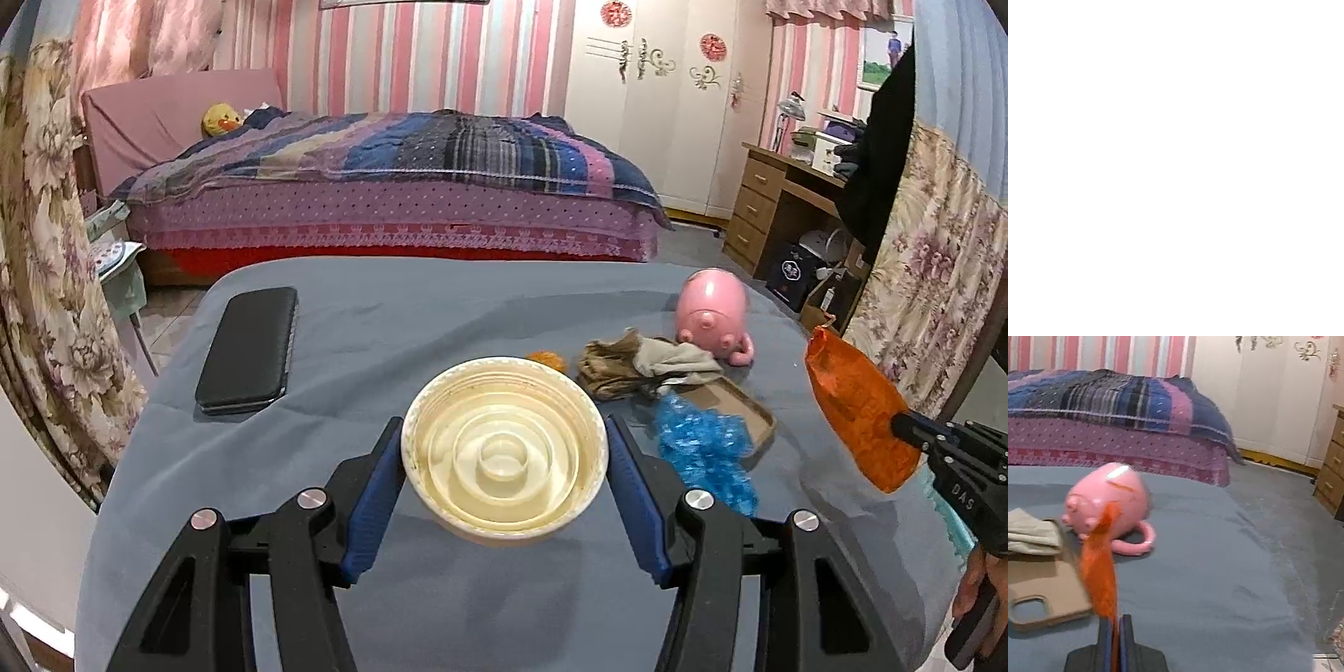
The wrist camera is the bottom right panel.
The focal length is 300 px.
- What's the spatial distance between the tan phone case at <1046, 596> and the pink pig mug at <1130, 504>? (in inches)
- 5.0 inches
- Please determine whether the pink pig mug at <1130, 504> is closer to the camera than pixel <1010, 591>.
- no
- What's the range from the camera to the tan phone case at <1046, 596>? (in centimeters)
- 23.2 centimeters
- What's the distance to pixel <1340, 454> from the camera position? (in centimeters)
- 194.4 centimeters
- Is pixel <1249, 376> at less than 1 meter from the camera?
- no
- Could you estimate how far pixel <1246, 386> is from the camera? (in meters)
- 2.409 meters
